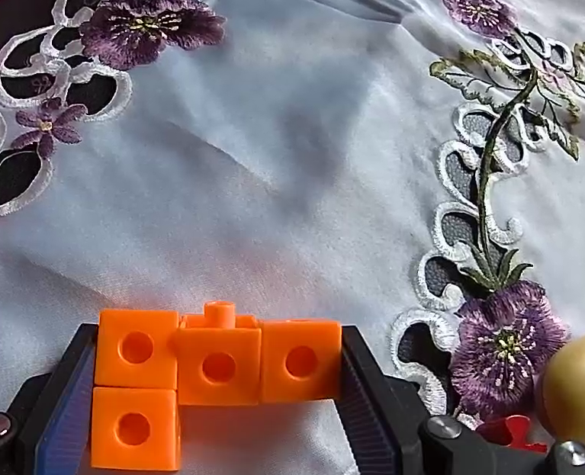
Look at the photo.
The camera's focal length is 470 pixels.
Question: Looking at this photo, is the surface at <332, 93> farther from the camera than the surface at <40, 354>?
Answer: Yes

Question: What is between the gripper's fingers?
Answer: Joined orange cubes.

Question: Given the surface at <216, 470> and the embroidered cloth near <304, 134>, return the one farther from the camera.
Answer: The farther one is the embroidered cloth near <304, 134>.

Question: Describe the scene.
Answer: A pale, shiny cloth with purple flowers, green leaves and white cutwork scrolls covers the surface. Joined orange cubes sit at the lower left between dark gripper fingers. A rounded yellowish object and something red are partly visible at the lower right.

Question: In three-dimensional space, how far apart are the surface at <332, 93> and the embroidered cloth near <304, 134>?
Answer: Close to 1.1 inches.

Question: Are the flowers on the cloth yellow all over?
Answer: No, they're mostly purple.

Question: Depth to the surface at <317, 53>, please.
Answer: Looks like 7.5 inches.

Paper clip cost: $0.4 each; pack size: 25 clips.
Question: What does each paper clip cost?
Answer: Each paper clip costs $0.4.

